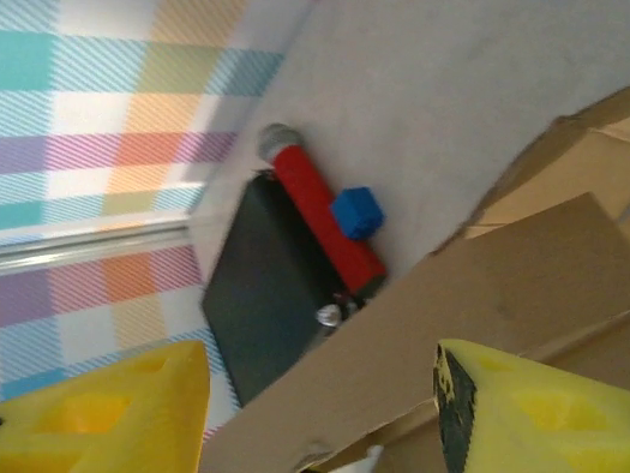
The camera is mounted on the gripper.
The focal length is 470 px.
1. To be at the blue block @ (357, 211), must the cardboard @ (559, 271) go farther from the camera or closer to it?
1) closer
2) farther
2
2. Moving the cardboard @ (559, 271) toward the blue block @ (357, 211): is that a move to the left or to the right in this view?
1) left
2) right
1
